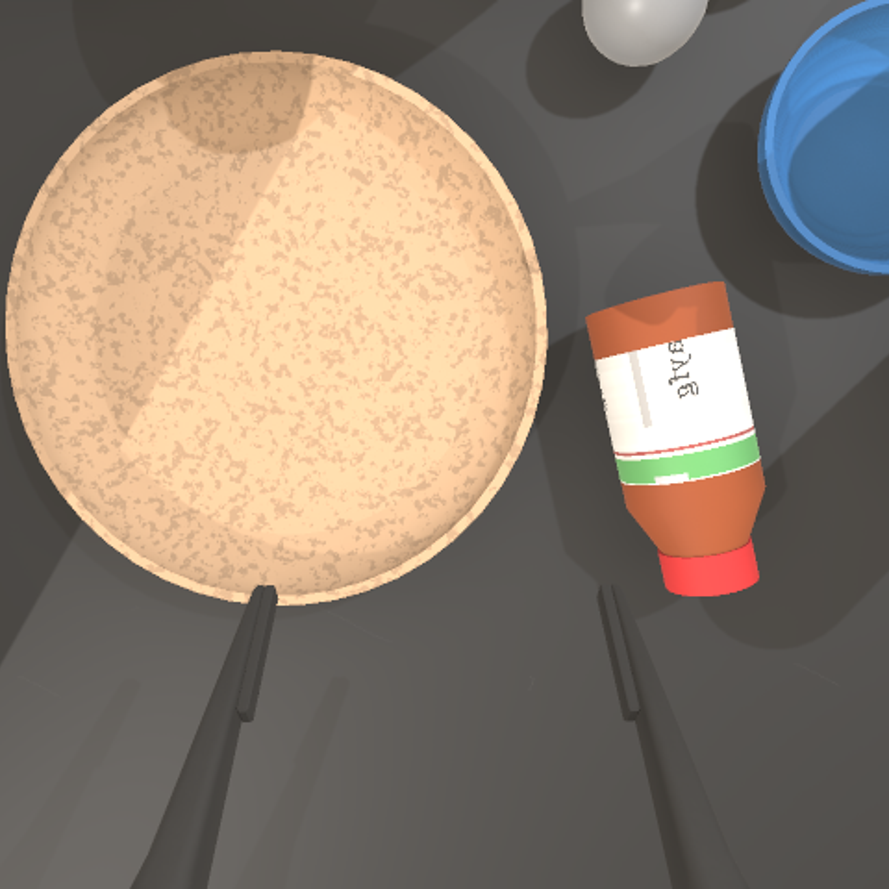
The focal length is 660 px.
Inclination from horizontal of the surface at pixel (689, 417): 7 deg
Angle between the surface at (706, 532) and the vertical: 62 deg
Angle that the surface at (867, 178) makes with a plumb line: 90 deg
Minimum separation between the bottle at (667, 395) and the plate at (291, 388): 1.3 cm
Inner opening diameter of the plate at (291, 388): 18.3 cm
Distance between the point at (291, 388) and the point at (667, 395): 13.2 cm
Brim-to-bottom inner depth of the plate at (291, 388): 1.8 cm
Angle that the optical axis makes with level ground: 85 deg
